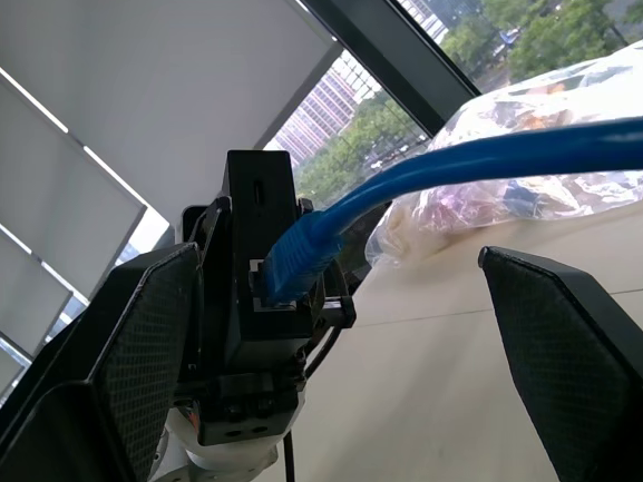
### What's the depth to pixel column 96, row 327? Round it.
6 centimeters

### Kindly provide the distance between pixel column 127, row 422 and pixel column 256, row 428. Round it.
11 centimeters

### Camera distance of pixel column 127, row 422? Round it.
6 centimeters

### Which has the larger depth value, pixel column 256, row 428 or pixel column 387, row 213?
pixel column 387, row 213

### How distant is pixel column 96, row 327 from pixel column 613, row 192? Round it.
38 centimeters

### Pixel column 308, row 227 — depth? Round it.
8 centimeters

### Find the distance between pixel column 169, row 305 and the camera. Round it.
8 centimeters

